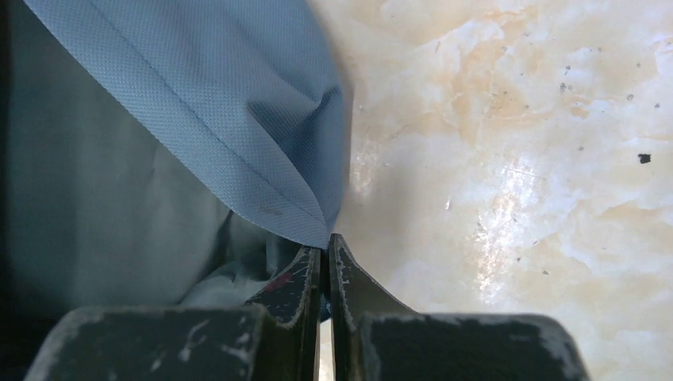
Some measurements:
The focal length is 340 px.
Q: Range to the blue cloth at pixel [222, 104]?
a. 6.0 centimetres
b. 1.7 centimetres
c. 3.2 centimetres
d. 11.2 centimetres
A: d
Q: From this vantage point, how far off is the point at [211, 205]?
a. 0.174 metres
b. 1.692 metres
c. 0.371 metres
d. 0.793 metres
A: a
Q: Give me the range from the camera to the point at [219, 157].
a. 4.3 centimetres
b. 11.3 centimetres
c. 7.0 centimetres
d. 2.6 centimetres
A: b
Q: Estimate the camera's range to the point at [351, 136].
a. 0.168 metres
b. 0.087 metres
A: a
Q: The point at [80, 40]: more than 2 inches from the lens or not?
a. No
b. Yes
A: b
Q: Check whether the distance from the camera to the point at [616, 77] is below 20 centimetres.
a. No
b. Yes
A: b
